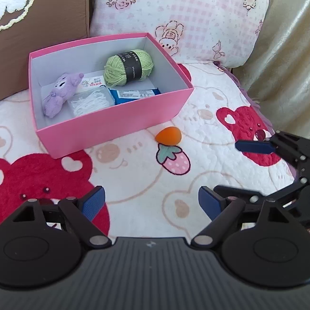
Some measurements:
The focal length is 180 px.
* **far object pixel <268, 35> vs the pink box at <110, 124>:** Pixel <268, 35>.
* **nearer the camera, pixel <233, 190> or pixel <23, 61>:** Pixel <233, 190>.
* **camera-to-pixel <54, 48> distance:** 27.4 centimeters.
* **spatial distance pixel <54, 48> to the pink box at <110, 124>:** 21.3 centimeters.
* **pixel <54, 73> depth (from camera):** 33.3 centimeters.
* **direct distance pixel <268, 35>–pixel <54, 73>:** 86.2 centimeters.
* **depth of pixel <190, 93>:** 32.3 centimeters.
* **pixel <142, 121> range from camera:** 34.0 centimeters.
